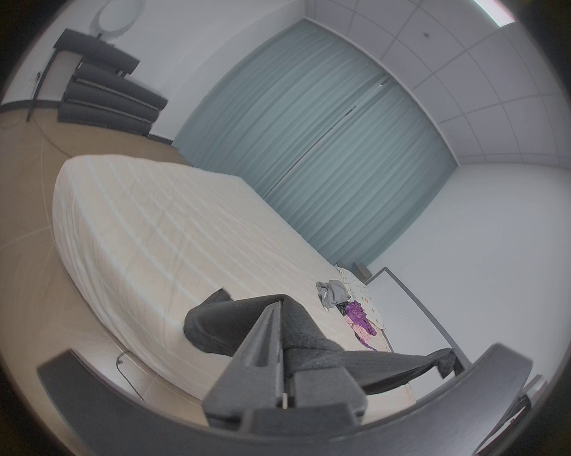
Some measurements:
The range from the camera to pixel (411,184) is 167.0 centimeters.
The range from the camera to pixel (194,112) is 167.5 centimeters.
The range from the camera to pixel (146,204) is 36.8 centimeters.
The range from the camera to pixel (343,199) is 181.7 centimeters.
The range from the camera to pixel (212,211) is 64.8 centimeters.
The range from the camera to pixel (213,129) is 172.4 centimeters.
